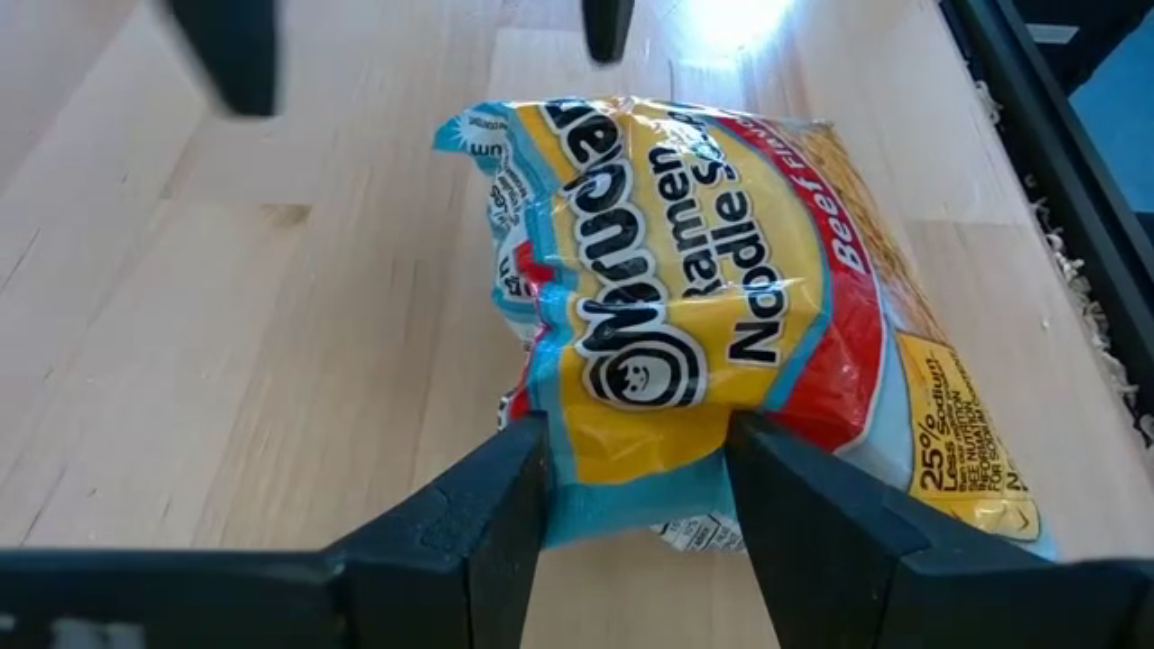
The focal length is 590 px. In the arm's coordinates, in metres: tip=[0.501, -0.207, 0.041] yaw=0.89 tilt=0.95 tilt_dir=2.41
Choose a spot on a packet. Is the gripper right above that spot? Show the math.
Packet: pixel (776, 309)
Spot straight below the gripper: (636, 433)
Gap right in the image ≈ 0.023 m
Gap up in the image ≈ 0.016 m
Image right, in the arm's axes = (cos(yaw), sin(yaw)) = (cos(0.89), sin(0.89)) = (0.629, 0.777)
Image up, in the arm's axes = (-sin(yaw), cos(yaw)) = (-0.777, 0.629)
Move = gap right × image right + gap up × image up = 0.023 × (0.629, 0.777) + 0.016 × (-0.777, 0.629) = (0.002, 0.028) m
New position = tip + move = (0.501, -0.207) + (0.002, 0.028) = (0.503, -0.179) m
Length of the move = √(0.002² + 0.028²) = 0.028 m
Lined up (within 0.02 m)? 0.028 ≥ 0.02, so no
